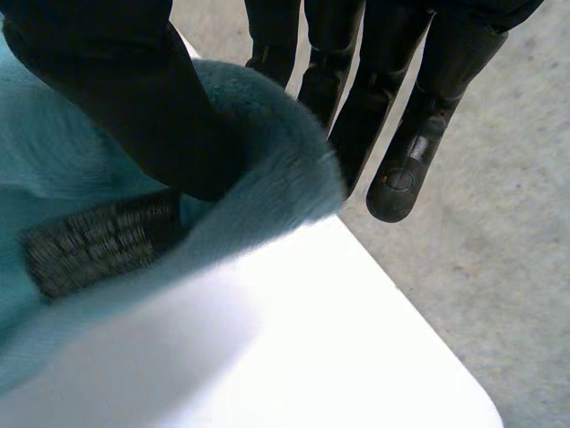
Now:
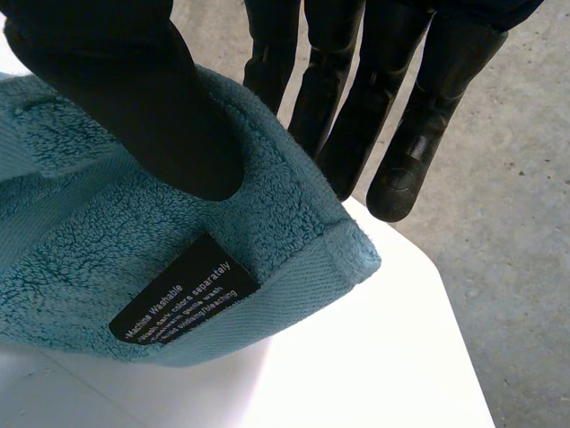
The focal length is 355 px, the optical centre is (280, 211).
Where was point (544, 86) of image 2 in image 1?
out of view
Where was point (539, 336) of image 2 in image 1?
out of view
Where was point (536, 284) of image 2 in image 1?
out of view
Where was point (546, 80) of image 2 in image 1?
out of view
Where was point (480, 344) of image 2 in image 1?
out of view
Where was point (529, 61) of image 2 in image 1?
out of view
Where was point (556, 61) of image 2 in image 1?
out of view
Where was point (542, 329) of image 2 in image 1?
out of view
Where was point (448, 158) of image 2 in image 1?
[537, 311]
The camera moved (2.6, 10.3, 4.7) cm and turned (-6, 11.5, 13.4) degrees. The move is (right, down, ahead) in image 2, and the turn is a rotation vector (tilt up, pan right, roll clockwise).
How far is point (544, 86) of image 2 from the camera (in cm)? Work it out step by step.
In image 1: out of view, so can't triangulate
Depth ≈ 54.0 cm
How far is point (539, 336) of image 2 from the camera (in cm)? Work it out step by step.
In image 1: out of view, so can't triangulate
Depth ≈ 68.5 cm
